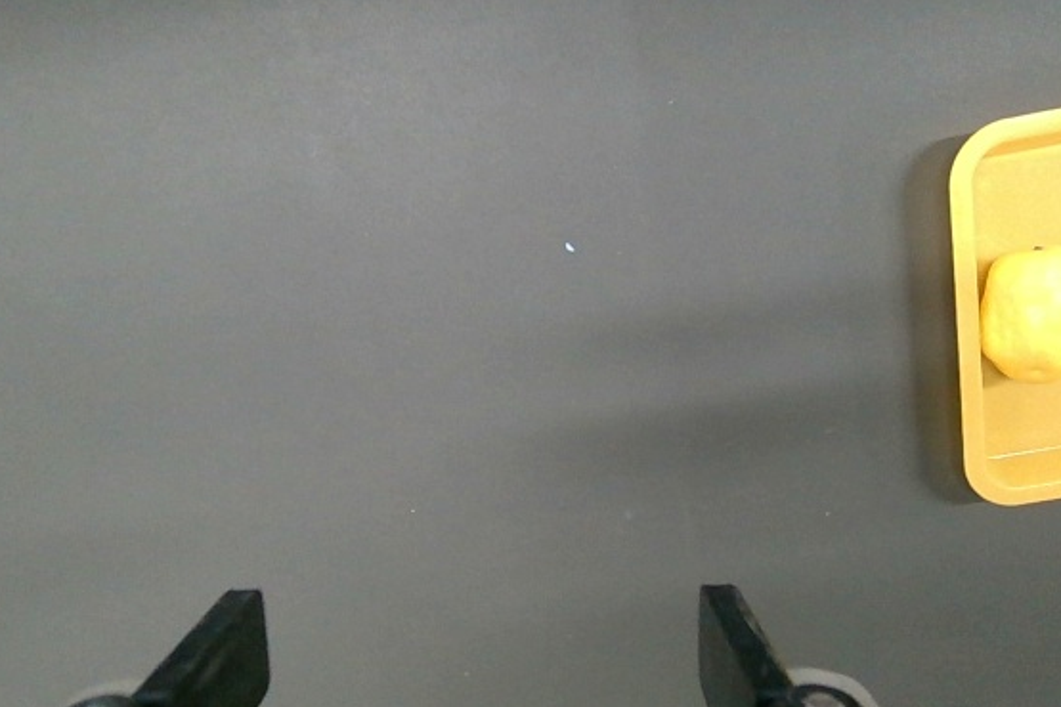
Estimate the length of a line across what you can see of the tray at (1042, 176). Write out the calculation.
True size ≈ 26.2 cm
Opposite edges: (1043, 113), (1043, 499)
Size in the image = 499 − 113 = 386 px
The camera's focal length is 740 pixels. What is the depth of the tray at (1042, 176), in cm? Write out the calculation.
Depth = focal length × true size ÷ size in the image = 740 × 26.2 ÷ 386 = 50.2 cm
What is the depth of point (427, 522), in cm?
55.2
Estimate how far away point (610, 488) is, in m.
0.544
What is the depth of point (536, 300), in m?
0.513
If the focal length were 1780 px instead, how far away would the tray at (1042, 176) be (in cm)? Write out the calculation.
Depth = focal length × true size ÷ size in the image = 1780 × 26.2 ÷ 386 = 120.8 cm
